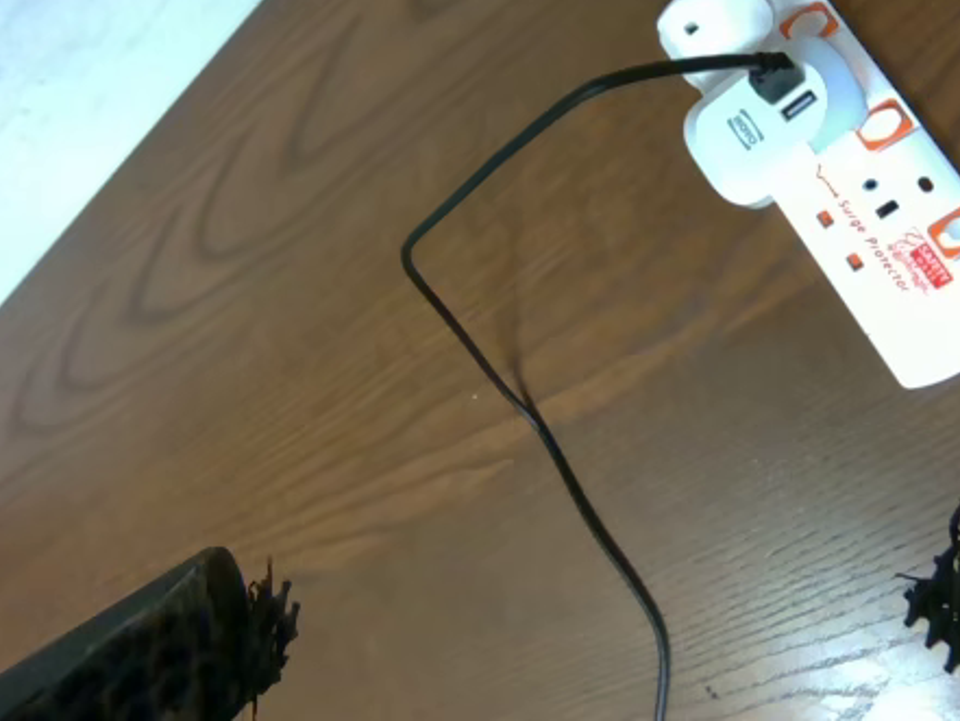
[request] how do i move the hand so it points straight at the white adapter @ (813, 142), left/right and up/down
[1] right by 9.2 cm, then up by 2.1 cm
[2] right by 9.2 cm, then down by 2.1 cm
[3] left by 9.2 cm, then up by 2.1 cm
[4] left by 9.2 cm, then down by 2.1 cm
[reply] [1]
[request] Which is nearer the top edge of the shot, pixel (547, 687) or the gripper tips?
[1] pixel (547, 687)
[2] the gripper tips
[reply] [2]
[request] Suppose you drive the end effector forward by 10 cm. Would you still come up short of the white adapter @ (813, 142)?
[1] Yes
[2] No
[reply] [1]
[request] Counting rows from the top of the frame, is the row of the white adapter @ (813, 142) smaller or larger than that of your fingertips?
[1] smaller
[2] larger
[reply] [1]
